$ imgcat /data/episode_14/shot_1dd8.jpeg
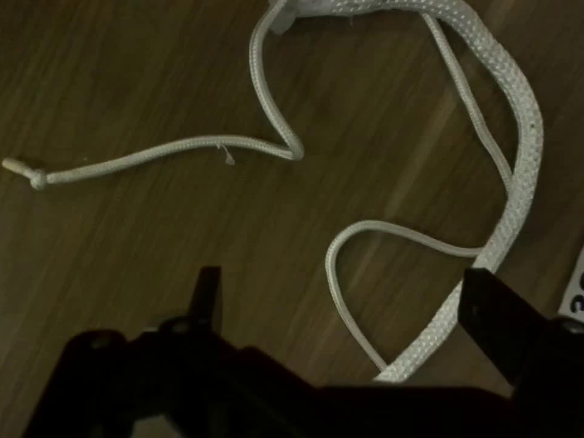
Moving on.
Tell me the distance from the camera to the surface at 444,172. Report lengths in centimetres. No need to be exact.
approx. 30cm

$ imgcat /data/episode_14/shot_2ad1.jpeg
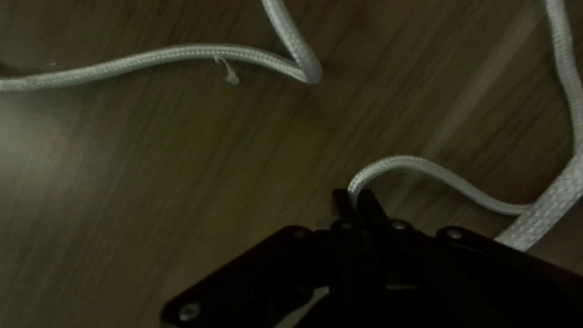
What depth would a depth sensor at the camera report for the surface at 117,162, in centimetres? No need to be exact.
approx. 17cm

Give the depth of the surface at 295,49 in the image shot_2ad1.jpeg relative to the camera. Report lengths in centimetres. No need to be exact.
approx. 15cm

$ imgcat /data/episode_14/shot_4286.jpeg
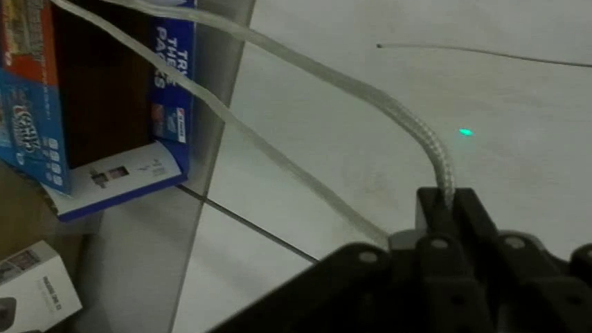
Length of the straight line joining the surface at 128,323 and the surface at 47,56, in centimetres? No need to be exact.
approx. 47cm

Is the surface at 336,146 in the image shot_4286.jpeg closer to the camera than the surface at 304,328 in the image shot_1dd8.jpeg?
no

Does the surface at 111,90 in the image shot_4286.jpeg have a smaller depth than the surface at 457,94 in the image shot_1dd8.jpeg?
no

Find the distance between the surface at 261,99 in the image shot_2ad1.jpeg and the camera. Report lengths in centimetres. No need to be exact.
approx. 17cm

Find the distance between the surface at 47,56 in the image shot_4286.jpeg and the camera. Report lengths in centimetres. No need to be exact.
approx. 53cm

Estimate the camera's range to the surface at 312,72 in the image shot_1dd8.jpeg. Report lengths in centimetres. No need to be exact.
approx. 27cm

